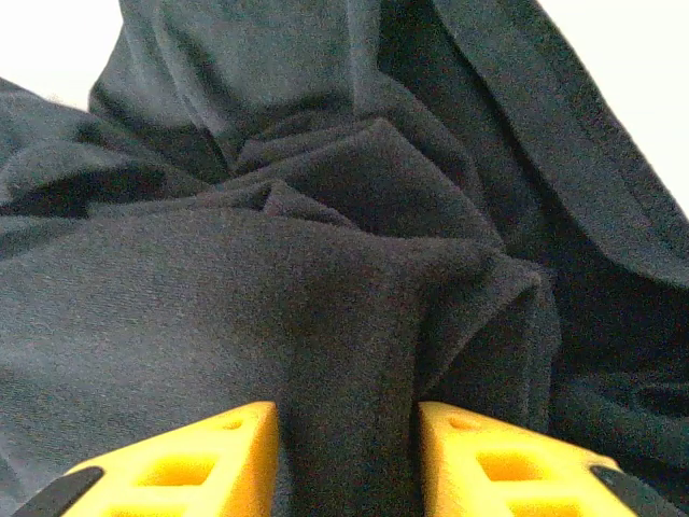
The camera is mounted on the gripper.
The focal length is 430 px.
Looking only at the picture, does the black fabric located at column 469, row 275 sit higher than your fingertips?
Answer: Yes.
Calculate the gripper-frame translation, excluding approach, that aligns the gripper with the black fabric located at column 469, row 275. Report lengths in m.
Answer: 0.024 m right, 0.034 m up.
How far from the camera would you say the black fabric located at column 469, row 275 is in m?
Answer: 0.083 m.
